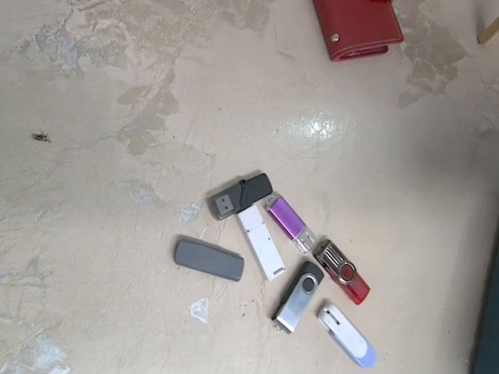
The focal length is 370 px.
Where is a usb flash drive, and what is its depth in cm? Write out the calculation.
Pixel: (252, 223)
Edge pixels: (246, 208), (276, 275)
Size in pixels = sqrt((276 - 246)^2 + (275 - 208)^2) = 73 px
Actual size ≈ 5.5 cm
Distance = focal length * actual size / size in pixels = 370 * 5.5 / 73 = 27.9 cm
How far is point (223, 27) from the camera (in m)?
0.327
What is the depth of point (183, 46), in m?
0.314
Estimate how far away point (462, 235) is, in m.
0.361
